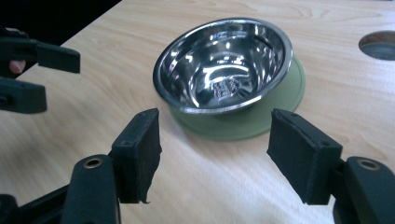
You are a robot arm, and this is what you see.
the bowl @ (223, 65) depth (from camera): 0.243 m
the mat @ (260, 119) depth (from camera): 0.198 m
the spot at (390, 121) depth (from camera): 0.168 m
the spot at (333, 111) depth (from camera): 0.187 m
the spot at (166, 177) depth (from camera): 0.194 m
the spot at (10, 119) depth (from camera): 0.334 m
